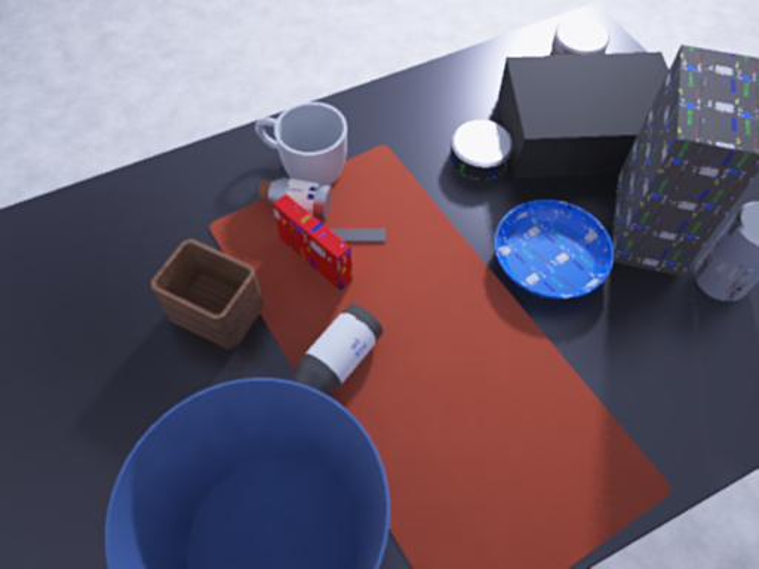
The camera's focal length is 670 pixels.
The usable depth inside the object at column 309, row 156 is 7cm.
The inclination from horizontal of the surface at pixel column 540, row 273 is 0°.
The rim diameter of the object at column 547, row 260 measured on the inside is 14cm.
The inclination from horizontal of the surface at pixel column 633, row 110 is 0°.
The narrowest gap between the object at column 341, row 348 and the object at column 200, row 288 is 8cm.
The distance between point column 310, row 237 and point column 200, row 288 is 16cm.
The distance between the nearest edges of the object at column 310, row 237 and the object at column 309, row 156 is 6cm.
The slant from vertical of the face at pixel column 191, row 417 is 7°.
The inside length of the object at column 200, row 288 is 9cm.
